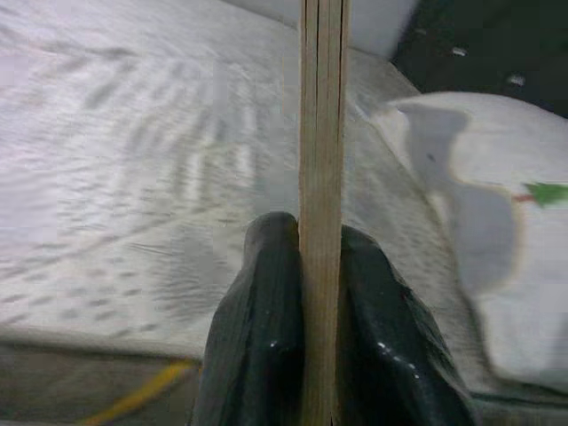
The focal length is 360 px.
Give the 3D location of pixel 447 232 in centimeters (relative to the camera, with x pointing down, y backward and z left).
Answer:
(2.8, -50.2, -22.3)

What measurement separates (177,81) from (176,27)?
0.319m

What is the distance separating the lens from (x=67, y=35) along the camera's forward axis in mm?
608

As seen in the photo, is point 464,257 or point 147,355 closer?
point 147,355

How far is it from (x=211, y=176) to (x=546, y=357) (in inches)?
15.15

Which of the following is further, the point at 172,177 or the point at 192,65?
the point at 192,65

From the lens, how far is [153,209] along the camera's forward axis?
14.26 inches

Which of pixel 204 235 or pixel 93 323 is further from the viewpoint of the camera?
pixel 204 235

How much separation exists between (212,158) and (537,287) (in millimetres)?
391

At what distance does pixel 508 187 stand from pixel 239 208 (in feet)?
1.085

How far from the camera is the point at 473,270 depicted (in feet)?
1.353

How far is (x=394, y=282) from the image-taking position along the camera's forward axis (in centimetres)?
6.5

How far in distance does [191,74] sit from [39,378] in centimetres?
55.2

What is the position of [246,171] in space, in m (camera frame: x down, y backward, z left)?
(-0.053, -0.475, 0.055)

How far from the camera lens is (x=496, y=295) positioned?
36.7 centimetres

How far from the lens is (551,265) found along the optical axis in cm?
35.9

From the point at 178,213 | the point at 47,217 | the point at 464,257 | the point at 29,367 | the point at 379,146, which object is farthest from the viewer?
the point at 379,146

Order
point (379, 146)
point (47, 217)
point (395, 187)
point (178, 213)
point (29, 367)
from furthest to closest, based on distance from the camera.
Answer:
1. point (379, 146)
2. point (395, 187)
3. point (178, 213)
4. point (47, 217)
5. point (29, 367)

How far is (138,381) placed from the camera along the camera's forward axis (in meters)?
0.258

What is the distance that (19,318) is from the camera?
24.4 cm

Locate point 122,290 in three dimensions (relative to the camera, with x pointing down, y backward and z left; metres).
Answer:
(0.062, -0.284, 0.131)

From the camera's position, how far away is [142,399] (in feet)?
0.859

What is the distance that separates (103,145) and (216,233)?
0.179 m
